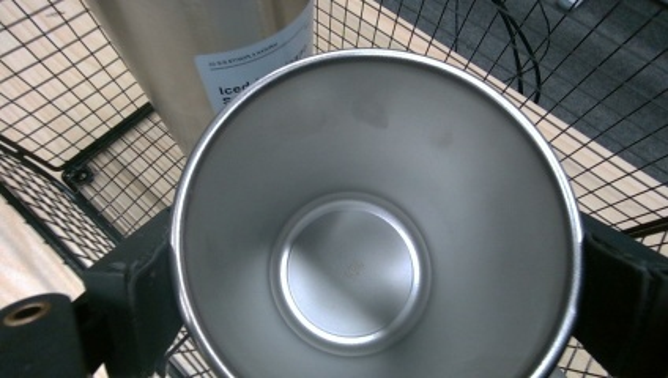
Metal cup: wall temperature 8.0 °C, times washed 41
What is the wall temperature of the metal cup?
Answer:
8.0 °C
Pixel [445, 259] is how far from the camera? Answer in a sentence.
Answer:
The distance from the camera to pixel [445, 259] comes out to 10.2 cm.
Is it the tall canister at [196, 54] or pixel [114, 175] that's farther from the camera? Answer in a sentence.
Answer:
Of the two, the tall canister at [196, 54] and pixel [114, 175], the farther is pixel [114, 175].
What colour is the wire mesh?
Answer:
Black
Distance of the steel cup at [371, 237] from the lens? Tell me briefly.
Answer:
The steel cup at [371, 237] sits 11.8 cm from the camera.
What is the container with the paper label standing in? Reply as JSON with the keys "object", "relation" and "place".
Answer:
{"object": "labelled container", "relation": "in", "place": "wire basket"}
how far is the tall canister at [196, 54] from the steel cup at [371, 237] in real life
Answer in a sentence.
Answer:
The real-world distance between the steel cup at [371, 237] and the tall canister at [196, 54] is approximately 8.8 cm.
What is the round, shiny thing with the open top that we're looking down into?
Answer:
It is an empty metal cup.
